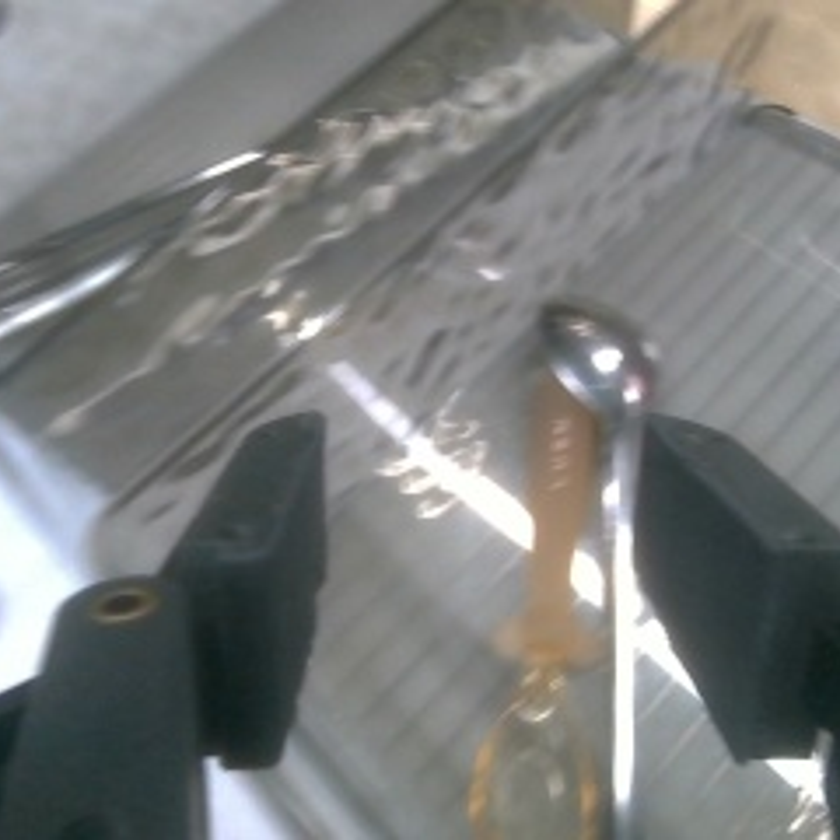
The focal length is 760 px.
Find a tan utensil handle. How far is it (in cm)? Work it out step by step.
Pixel: (565, 425)
Edges: (554, 660), (564, 391)
Apparent size = sqrt((564 - 554)^2 + (660 - 391)^2) = 269 px
Real size ≈ 7.2 cm
Distance = focal length * real size / apparent size = 760 * 7.2 / 269 = 20.3 cm
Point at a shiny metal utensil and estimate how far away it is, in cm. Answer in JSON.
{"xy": [533, 785], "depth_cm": 18.7}
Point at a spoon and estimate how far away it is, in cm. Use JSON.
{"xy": [600, 358], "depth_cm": 21.7}
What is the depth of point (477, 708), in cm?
19.7
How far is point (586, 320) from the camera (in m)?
0.228
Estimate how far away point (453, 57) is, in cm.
22.1
